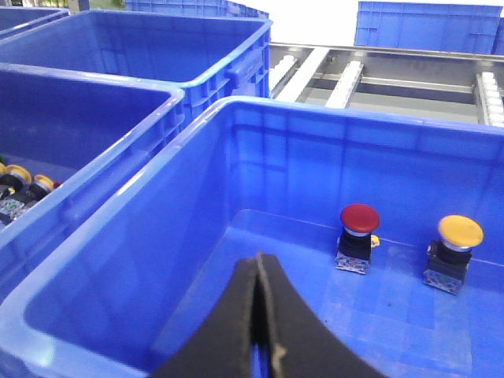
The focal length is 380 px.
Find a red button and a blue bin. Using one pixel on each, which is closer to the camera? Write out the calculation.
Red button: at (359, 218), depth ≈ 37.3 cm
Blue bin: at (261, 175), depth ≈ 45.4 cm
Depths: 37.3 < 45.4
Closer to the camera: red button
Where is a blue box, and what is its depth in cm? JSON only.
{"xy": [140, 43], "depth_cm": 76.7}
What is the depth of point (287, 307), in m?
0.084
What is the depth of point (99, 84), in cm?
46.2
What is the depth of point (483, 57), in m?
0.748
